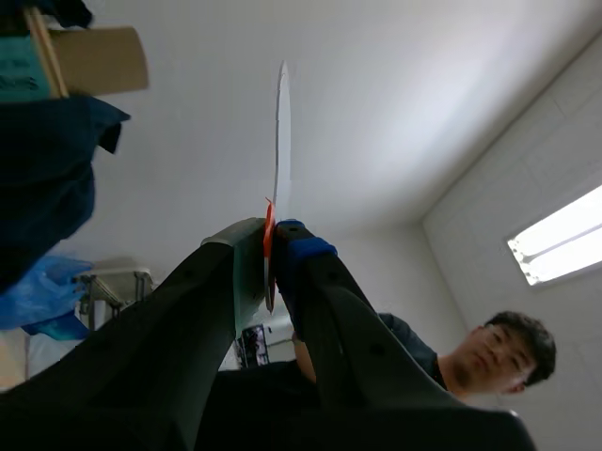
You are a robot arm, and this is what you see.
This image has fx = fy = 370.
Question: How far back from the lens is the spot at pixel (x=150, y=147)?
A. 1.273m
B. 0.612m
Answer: A

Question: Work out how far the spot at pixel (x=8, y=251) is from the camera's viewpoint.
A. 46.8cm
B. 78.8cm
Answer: A

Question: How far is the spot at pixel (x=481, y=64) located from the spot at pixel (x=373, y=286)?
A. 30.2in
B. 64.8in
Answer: B

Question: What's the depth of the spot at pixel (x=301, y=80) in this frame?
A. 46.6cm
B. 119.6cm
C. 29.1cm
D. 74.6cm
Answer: B

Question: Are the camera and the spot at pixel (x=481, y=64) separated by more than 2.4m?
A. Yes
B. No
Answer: B

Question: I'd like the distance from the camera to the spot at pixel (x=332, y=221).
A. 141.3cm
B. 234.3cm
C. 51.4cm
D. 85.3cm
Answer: B

